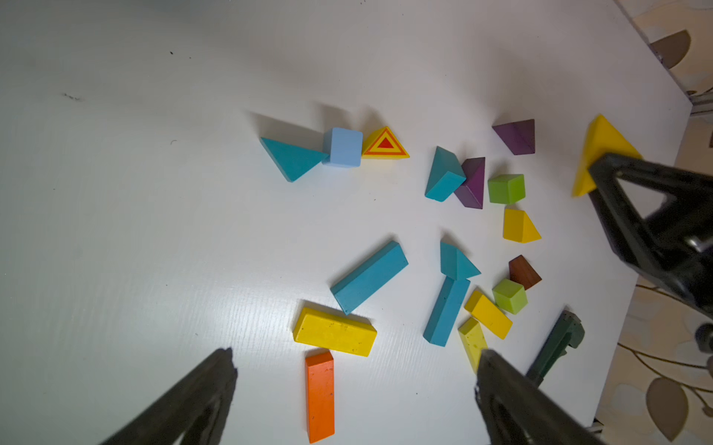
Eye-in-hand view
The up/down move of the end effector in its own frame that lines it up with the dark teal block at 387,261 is 7 cm down.
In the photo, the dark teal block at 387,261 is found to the right of the gripper.
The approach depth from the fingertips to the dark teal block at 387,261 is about 16 cm.
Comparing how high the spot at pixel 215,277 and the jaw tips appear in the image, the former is higher.
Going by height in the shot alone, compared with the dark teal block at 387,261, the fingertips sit lower.
